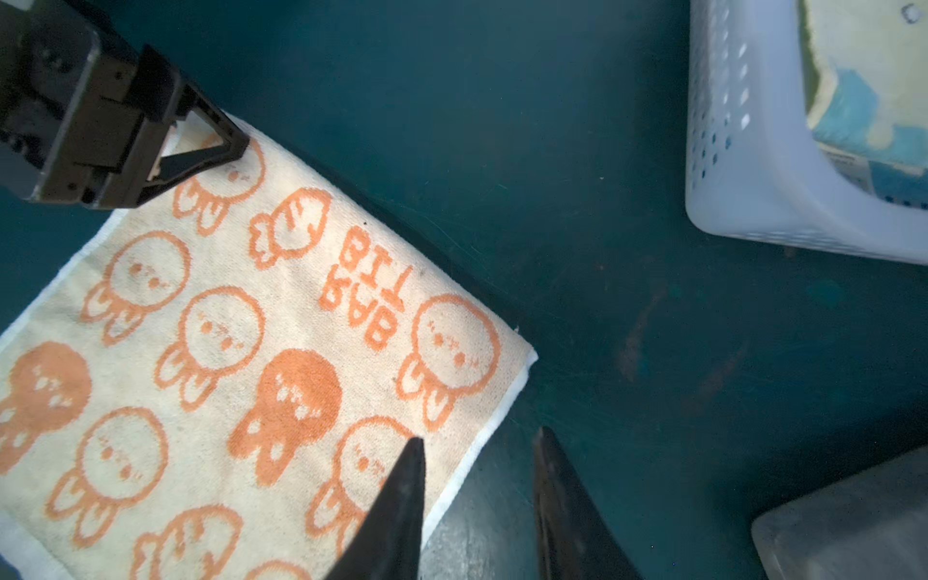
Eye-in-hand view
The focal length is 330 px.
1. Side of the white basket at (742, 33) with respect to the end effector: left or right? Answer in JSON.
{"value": "right"}
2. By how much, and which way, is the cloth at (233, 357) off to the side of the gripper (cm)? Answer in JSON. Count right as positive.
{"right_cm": -13.2}
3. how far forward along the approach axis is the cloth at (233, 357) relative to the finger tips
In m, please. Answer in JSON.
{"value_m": 0.085}
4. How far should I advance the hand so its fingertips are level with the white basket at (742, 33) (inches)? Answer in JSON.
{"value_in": 2.5}
